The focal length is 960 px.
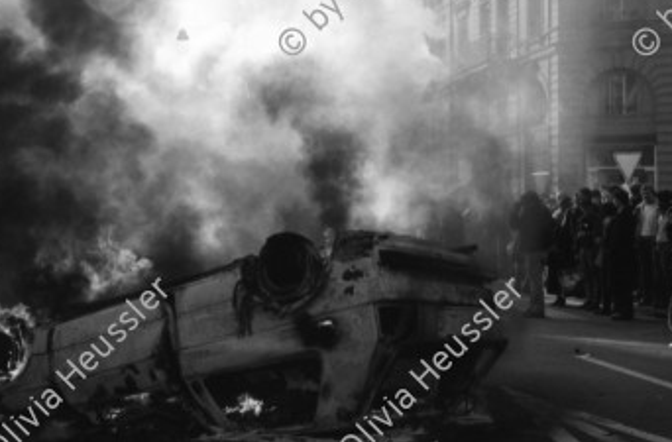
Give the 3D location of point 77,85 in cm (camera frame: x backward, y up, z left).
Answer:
(-942, 132, 250)

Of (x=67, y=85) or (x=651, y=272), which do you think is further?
(x=651, y=272)

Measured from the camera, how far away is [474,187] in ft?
57.3

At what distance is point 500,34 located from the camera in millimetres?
33163

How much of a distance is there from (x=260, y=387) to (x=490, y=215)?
11855mm

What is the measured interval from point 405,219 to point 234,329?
6.94 metres

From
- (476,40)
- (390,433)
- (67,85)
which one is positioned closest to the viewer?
(390,433)

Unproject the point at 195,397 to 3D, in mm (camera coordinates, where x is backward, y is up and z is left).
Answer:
(-5997, -1080, 855)

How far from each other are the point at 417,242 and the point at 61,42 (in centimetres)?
513

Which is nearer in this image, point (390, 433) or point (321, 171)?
point (390, 433)

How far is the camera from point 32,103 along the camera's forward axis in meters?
9.30

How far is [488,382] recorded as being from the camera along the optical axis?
829 centimetres

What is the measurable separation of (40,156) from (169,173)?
3.74 feet

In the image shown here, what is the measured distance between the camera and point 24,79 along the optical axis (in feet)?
31.1

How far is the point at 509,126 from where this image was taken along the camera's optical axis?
97.2 ft

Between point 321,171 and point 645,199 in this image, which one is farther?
point 645,199

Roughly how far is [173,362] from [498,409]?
8.36 ft

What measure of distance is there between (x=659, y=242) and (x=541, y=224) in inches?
67.3

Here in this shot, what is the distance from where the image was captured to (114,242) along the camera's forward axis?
8169mm

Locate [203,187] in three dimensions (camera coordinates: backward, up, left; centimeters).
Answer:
(-903, 32, 123)

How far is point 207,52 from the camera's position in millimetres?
10300

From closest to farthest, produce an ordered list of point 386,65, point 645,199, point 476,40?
point 386,65, point 645,199, point 476,40

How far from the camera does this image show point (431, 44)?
45.9 feet
